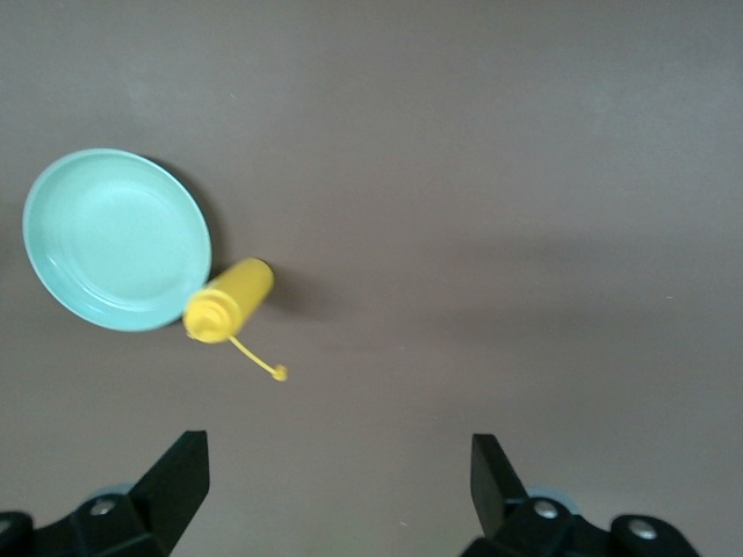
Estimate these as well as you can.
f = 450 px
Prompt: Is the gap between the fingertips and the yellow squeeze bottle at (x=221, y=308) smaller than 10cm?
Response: No.

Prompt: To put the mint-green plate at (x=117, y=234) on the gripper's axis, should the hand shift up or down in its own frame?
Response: Up.

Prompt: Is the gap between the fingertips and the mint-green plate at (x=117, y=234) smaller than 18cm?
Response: No.

